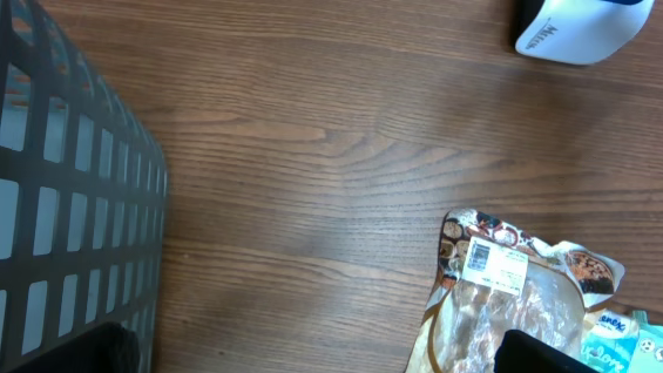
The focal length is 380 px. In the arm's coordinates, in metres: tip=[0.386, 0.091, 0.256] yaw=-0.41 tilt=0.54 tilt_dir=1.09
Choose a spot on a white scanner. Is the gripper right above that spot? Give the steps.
White scanner: at (574, 31)
Spot straight below the gripper: (301, 271)
Gap right in the picture ≈ 0.237 m
Gap up in the picture ≈ 0.213 m
Picture right, in the arm's axes = (cos(yaw), sin(yaw)) = (cos(-0.41), sin(-0.41)) = (0.917, -0.399)
Picture up, in the arm's axes = (-sin(yaw), cos(yaw)) = (0.399, 0.917)
Move = gap right × picture right + gap up × picture up = 0.237 × (0.917, -0.399) + 0.213 × (0.399, 0.917) = (0.302, 0.101) m
Target = tip + move = (0.386, 0.091) + (0.302, 0.101) = (0.688, 0.192) m
Distance to move = √(0.302² + 0.101²) = 0.318 m
Lined up (within 0.02 m)? 0.318 ≥ 0.02, so no
